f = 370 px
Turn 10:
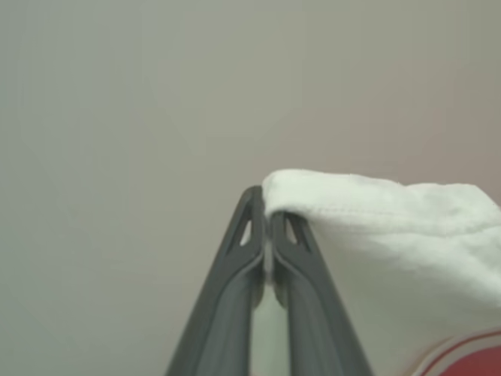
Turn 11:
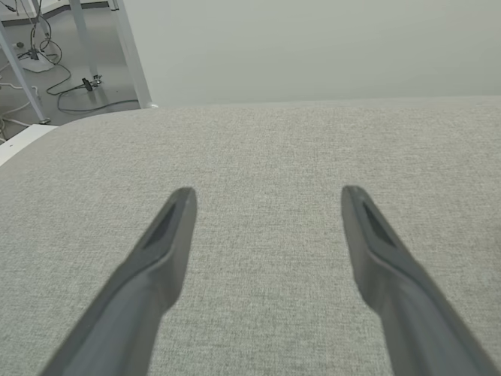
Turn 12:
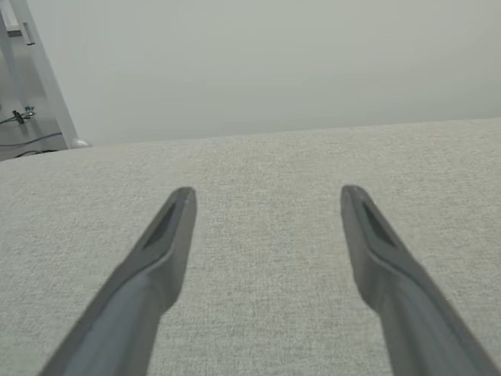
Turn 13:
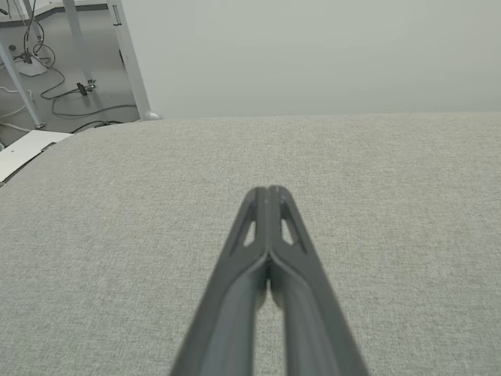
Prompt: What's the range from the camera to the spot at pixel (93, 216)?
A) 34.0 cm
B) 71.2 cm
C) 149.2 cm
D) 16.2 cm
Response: A

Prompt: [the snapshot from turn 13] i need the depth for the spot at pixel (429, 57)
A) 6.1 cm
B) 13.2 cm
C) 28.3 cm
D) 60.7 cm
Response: D

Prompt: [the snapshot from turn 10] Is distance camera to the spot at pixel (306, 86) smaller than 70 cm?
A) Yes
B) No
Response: A

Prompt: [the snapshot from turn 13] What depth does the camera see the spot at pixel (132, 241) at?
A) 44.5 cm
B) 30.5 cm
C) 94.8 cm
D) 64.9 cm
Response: B

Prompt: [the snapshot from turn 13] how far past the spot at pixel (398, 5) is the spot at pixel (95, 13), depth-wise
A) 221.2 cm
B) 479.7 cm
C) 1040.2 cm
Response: A

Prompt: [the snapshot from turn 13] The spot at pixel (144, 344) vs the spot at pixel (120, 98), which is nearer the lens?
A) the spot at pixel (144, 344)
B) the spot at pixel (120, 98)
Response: A

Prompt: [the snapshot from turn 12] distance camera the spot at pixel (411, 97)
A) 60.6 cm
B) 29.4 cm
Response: A

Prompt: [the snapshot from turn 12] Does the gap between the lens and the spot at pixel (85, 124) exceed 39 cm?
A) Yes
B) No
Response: A

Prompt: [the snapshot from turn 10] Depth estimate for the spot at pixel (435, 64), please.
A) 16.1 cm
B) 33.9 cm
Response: B

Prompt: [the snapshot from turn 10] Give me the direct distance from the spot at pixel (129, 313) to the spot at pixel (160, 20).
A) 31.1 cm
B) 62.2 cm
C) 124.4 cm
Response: A

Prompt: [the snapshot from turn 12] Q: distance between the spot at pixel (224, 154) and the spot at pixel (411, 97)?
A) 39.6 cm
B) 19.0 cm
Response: A

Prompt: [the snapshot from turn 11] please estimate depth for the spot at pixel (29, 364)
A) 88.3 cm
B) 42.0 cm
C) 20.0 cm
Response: C

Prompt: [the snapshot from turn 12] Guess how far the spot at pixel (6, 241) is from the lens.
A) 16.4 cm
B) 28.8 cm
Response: B

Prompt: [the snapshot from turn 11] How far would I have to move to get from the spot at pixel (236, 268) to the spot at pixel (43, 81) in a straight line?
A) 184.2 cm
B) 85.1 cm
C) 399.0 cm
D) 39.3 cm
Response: A

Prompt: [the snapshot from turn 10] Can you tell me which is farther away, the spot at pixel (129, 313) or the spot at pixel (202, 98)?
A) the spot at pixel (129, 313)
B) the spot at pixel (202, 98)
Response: A

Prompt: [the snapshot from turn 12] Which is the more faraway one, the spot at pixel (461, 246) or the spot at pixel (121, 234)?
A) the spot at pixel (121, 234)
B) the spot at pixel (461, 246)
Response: A

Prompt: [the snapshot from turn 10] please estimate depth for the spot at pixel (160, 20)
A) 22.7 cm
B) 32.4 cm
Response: B

